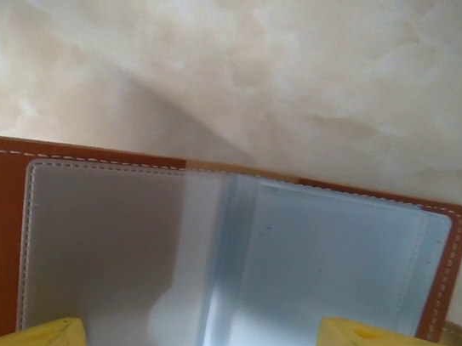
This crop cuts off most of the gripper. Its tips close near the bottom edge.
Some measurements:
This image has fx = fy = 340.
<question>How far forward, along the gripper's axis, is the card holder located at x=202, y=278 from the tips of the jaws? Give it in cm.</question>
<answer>Approximately 2.2 centimetres.</answer>
